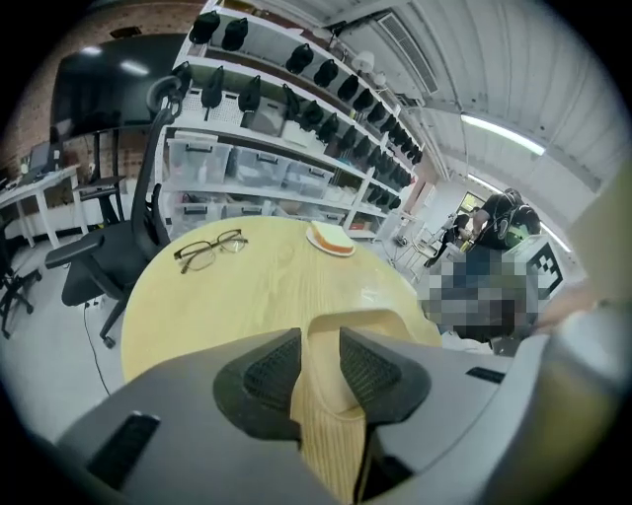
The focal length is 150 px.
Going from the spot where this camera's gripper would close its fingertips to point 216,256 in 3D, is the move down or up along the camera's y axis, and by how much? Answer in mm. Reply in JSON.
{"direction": "up", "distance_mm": 48}

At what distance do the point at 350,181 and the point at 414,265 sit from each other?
1.97 m

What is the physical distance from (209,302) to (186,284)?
5.2 centimetres

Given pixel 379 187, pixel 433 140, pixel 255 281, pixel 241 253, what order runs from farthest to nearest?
pixel 433 140
pixel 379 187
pixel 241 253
pixel 255 281

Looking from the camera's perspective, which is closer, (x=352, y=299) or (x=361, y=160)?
(x=352, y=299)

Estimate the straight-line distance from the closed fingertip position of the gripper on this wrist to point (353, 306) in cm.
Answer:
16.4

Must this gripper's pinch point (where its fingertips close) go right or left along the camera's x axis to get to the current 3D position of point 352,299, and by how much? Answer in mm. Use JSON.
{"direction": "right", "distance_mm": 56}

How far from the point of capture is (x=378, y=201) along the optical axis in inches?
80.84

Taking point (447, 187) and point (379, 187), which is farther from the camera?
point (447, 187)

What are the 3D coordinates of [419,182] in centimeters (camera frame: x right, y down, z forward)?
(284.0, -202.2, 353.1)

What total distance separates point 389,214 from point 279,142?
2230 mm

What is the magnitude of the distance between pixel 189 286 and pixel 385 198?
2406 millimetres

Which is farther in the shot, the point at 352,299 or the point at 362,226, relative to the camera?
the point at 362,226

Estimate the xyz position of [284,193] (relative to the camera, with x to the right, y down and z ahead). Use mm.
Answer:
(-306, -549, 1283)

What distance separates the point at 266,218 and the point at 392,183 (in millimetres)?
2240

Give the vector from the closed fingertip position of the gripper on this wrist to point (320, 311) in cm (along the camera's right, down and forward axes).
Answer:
(-0.5, 3.8, 11.9)

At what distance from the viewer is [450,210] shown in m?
3.93

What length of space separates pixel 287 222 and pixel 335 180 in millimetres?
1553

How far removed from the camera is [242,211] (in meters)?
1.13

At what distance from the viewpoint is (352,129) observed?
113.6 centimetres

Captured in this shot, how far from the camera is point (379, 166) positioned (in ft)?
5.27

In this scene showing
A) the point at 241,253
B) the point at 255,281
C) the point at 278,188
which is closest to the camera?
the point at 255,281

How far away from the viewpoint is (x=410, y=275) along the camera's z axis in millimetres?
2218

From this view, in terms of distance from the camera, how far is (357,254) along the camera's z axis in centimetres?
43.5

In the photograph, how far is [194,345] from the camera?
12.5cm

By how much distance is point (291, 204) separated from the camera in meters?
1.46

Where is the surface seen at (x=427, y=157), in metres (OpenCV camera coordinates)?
(2.874, -2.579, 3.039)
